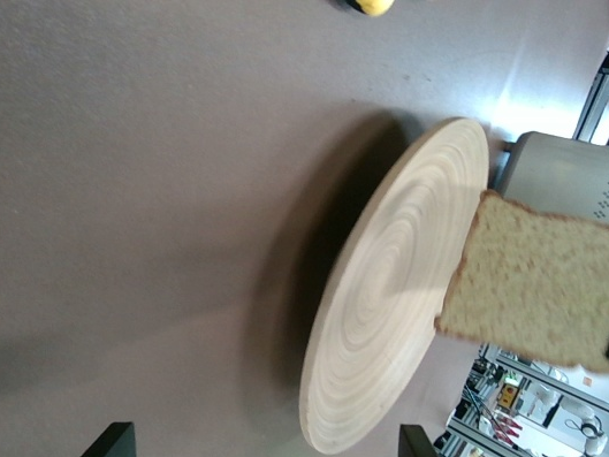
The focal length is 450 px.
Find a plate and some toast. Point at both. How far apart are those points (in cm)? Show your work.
Plate: at (383, 311), depth ≈ 43.5 cm
Toast: at (545, 294), depth ≈ 28.7 cm
Gap in the image plane ≈ 7.8 cm
Depth gap = 43.5 - 28.7 = 14.8 cm
Total distance = sqrt(gap in the image plane^2 + depth gap^2) = sqrt(7.8^2 + 14.8^2) = 16.7 cm
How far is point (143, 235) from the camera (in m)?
0.188
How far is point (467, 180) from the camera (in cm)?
41.4
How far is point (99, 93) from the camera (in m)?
0.150
